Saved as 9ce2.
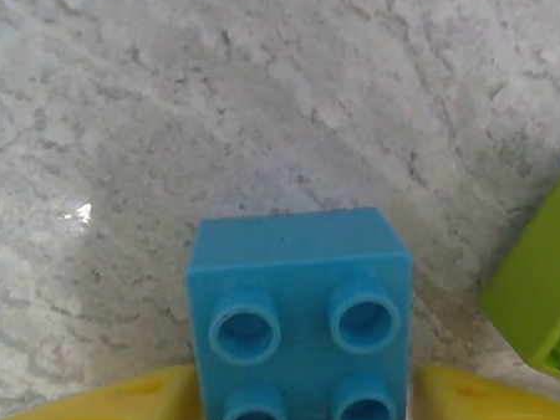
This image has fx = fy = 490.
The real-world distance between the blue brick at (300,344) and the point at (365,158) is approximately 3.2 cm.
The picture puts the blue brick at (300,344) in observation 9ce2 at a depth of 6.9 cm.
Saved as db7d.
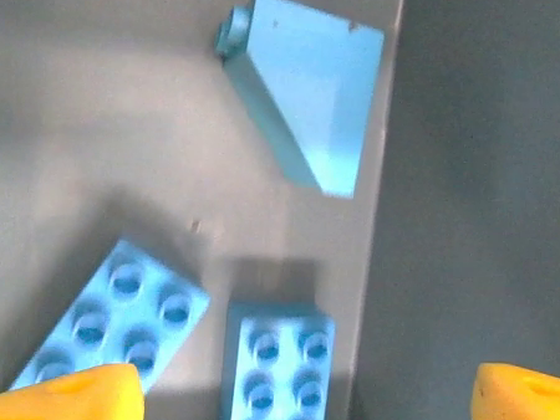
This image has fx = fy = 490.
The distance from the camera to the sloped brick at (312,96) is 13.4 cm.
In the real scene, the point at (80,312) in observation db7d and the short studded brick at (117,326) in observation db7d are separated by 1.1 cm, point to point.
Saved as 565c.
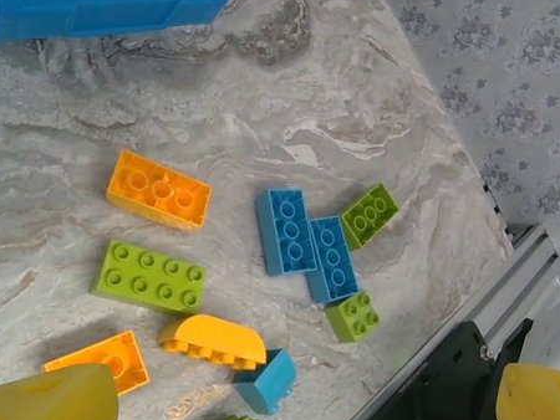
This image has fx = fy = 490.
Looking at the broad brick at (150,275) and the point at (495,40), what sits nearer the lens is the broad brick at (150,275).
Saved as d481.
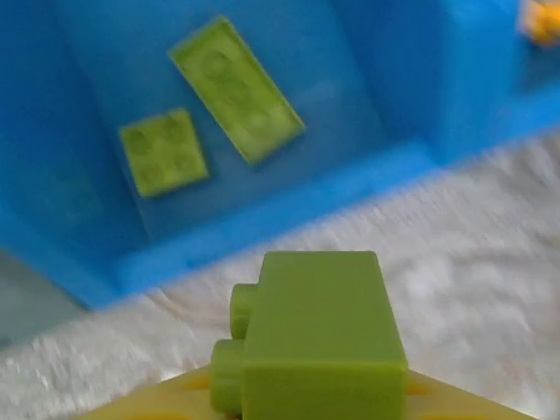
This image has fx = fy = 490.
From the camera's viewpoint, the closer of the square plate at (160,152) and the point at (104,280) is the point at (104,280).
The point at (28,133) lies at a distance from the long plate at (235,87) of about 9.4 cm.
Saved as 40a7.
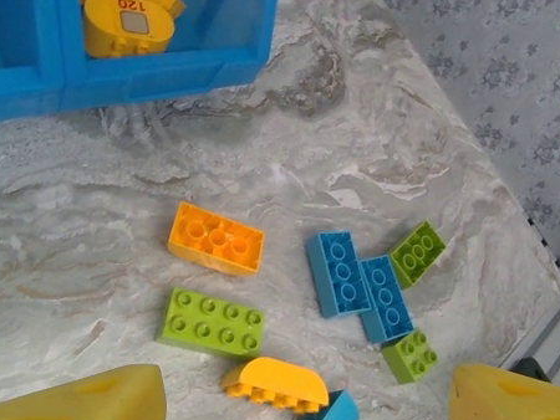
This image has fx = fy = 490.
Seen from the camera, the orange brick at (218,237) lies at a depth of 33.7 cm.
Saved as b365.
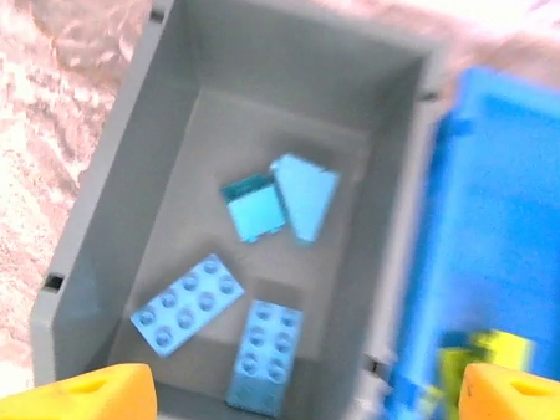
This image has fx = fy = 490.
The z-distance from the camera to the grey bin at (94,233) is 22.6 cm.
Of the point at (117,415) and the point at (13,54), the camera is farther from the point at (13,54).
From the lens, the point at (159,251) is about 32.7 cm away.
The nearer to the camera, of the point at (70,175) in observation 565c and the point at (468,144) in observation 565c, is the point at (70,175) in observation 565c.
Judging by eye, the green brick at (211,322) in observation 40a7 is 30.9 cm from the camera.
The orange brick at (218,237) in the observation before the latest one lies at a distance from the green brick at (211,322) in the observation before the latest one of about 5.9 cm.
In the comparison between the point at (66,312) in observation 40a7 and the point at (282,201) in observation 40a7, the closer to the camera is the point at (66,312) in observation 40a7.
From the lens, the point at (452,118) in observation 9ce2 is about 8.0 cm away.
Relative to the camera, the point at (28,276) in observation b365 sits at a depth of 32.1 cm.
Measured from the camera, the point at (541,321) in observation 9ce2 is 7.1 cm away.
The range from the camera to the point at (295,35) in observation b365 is 26.8 cm.
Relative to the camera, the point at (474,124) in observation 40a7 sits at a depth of 64.5 cm.
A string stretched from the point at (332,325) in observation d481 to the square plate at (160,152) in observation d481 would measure 17.4 cm.
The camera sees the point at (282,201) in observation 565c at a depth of 37.0 cm.
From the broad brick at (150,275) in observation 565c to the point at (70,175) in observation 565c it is 8.2 cm.
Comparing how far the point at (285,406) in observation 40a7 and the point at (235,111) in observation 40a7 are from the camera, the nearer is the point at (285,406) in observation 40a7.
